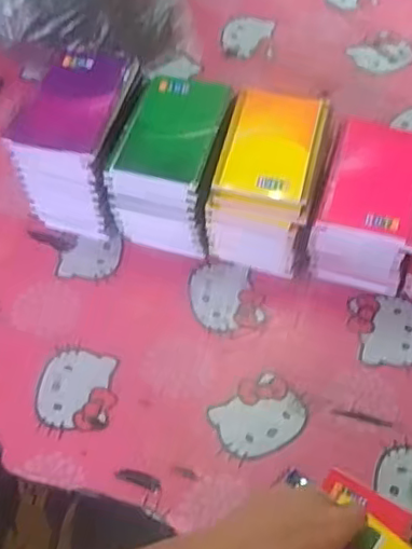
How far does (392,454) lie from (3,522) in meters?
0.34

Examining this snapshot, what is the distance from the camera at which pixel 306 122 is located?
0.64m

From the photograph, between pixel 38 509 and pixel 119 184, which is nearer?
pixel 38 509

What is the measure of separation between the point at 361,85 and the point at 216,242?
0.30 meters

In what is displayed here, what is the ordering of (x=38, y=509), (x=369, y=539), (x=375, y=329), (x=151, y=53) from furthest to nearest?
(x=151, y=53) > (x=375, y=329) > (x=38, y=509) > (x=369, y=539)

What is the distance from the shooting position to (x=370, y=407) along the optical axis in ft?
1.92

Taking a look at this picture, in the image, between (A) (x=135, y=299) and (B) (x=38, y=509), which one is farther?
(A) (x=135, y=299)

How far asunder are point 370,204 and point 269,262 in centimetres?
12.9

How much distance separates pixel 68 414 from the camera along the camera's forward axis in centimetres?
60.5

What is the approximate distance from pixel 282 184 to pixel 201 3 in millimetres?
432

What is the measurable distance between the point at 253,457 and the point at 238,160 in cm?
27.3

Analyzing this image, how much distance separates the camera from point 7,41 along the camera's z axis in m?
0.79

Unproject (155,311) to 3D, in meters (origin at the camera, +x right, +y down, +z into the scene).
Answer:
(-0.049, 0.037, 0.658)

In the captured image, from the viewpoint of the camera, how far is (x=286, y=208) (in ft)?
1.98

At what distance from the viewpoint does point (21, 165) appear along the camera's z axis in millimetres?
662

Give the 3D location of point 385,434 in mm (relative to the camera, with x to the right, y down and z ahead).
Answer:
(161, 143, 571)

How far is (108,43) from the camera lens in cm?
81.1

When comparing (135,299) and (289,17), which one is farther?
(289,17)

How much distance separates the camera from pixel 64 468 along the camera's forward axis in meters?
0.58

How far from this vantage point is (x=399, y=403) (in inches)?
23.06

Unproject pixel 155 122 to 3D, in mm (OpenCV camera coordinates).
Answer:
(-48, -148, 656)

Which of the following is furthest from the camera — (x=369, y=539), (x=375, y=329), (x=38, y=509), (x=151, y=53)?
(x=151, y=53)

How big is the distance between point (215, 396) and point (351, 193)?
22.4 centimetres
